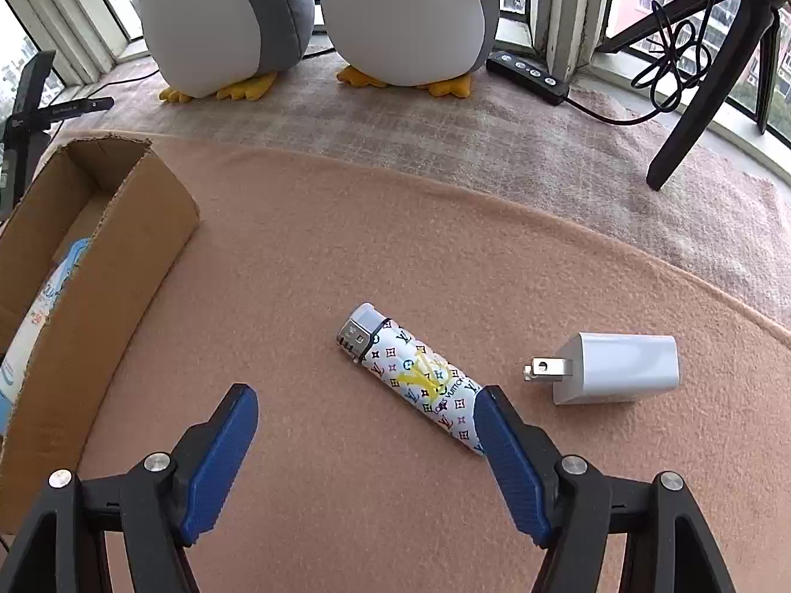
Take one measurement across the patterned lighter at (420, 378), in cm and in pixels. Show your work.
Real span ≈ 2.3 cm
Edges: (405, 400), (439, 354)
Apparent span = √((439 − 405)² + (400 − 354)²) = 57 px
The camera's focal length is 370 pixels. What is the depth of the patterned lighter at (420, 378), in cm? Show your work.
Distance = focal length × real span / apparent span = 370 × 2.3 / 57 = 14.9 cm
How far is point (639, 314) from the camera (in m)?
0.143
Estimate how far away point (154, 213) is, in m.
0.173
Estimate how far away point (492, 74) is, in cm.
23.8
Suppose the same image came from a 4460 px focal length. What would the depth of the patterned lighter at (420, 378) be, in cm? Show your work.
Distance = focal length × real span / apparent span = 4460 × 2.3 / 57 = 180.0 cm
